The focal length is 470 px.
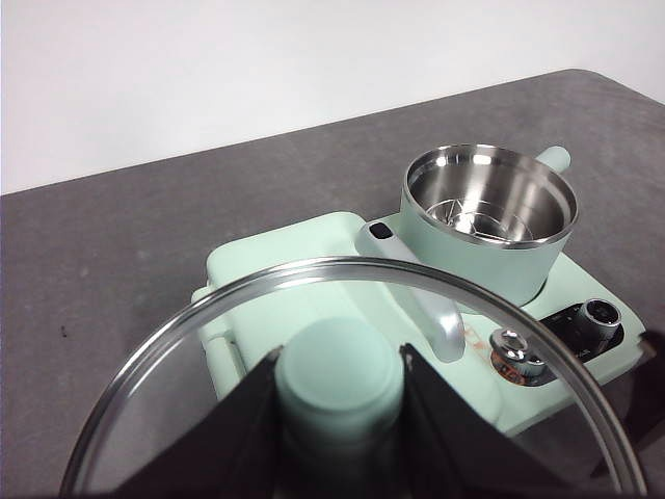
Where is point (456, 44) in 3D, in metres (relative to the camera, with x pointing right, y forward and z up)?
(0.204, 0.834, 0.363)

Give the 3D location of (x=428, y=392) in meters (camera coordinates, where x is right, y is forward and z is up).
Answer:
(0.018, 0.095, -0.029)

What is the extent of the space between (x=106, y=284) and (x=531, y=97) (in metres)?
0.801

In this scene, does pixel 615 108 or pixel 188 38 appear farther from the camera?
pixel 615 108

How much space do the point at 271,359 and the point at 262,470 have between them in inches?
0.96

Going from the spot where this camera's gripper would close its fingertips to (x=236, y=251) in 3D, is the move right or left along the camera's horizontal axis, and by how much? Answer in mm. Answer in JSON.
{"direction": "left", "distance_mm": 100}

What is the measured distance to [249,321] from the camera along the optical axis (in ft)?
1.265

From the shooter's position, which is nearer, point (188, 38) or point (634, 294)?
point (634, 294)

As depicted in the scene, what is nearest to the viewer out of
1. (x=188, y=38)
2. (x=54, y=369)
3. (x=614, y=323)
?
(x=614, y=323)

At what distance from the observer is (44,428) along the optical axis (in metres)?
0.401

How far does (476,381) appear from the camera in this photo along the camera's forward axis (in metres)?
0.353

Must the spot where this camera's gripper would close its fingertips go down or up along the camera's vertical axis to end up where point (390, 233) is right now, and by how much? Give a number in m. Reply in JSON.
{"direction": "up", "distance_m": 0.044}

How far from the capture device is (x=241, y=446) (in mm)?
82

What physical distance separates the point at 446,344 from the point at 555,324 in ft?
0.454

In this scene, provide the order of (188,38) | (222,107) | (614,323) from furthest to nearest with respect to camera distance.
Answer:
(222,107)
(188,38)
(614,323)

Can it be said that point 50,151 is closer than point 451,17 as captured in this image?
Yes

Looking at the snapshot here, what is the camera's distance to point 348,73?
0.769 metres

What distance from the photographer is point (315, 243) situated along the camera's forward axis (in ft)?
1.513

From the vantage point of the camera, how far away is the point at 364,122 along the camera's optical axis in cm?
81.5

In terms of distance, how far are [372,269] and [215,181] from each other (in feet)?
1.781

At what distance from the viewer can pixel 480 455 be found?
0.075 meters

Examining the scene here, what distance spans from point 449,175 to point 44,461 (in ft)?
1.471

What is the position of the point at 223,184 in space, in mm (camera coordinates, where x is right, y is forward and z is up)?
(-166, 673, 94)

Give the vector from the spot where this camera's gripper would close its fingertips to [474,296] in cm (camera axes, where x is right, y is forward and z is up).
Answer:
(4.8, 5.0, 1.3)

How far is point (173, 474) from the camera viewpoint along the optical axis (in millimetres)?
73

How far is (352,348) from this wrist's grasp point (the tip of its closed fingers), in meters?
0.016

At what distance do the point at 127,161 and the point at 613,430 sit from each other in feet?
2.299
